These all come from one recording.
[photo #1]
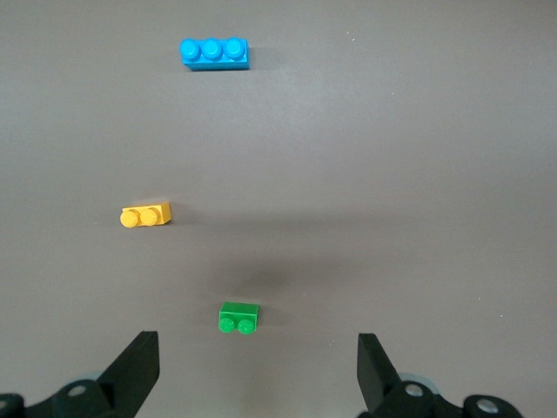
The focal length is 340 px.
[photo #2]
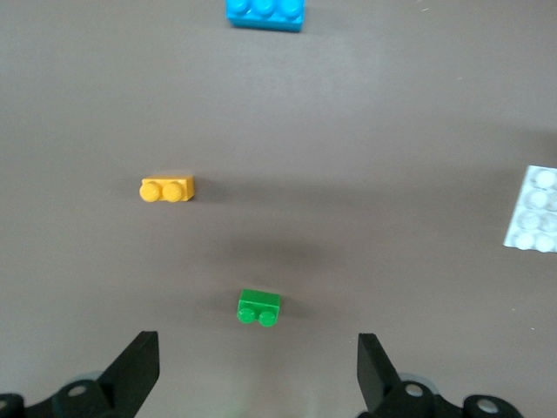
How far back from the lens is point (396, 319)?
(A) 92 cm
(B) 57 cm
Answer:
B
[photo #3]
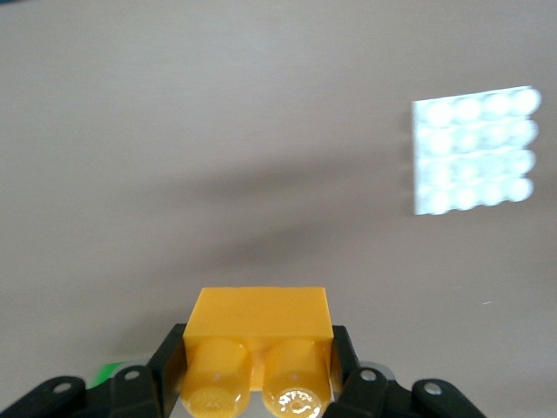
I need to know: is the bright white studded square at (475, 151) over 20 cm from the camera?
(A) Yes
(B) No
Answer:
A
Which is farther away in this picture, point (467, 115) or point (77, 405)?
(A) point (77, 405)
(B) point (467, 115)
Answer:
B
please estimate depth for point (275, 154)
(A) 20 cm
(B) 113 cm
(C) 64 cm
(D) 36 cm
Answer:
D
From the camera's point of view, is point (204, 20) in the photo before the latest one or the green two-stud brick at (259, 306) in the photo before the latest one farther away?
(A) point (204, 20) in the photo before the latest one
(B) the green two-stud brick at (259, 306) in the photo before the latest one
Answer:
B
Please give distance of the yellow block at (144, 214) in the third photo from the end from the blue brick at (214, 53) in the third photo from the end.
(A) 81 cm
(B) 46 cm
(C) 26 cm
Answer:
C
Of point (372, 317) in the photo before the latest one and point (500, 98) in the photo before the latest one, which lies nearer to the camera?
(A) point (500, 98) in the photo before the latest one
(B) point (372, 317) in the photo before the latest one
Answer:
A
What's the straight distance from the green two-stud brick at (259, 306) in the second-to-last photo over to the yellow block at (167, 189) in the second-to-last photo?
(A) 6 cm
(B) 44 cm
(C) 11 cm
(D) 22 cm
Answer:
D
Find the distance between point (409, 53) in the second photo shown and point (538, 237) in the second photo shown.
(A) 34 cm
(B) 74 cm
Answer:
A
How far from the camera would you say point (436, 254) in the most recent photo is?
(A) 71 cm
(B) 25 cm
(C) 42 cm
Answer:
C
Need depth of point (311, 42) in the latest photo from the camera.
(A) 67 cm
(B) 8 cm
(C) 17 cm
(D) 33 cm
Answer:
D
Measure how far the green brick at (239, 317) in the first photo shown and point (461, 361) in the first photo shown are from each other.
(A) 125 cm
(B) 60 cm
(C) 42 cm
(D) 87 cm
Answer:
C
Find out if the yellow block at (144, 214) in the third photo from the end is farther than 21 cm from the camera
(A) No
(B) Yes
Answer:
B
